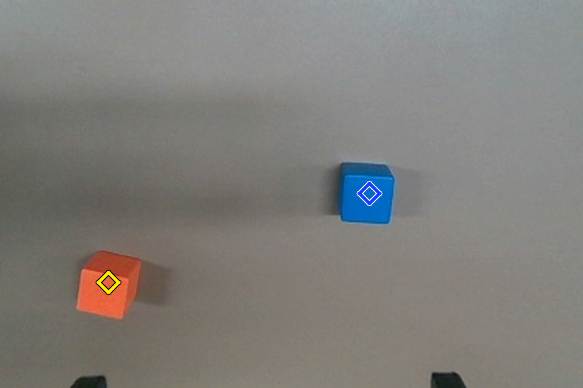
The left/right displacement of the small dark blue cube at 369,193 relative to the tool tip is 0.07 meters right.
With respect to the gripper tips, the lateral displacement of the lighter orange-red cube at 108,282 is 0.19 meters left.
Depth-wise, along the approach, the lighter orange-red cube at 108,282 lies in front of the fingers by 0.40 meters.
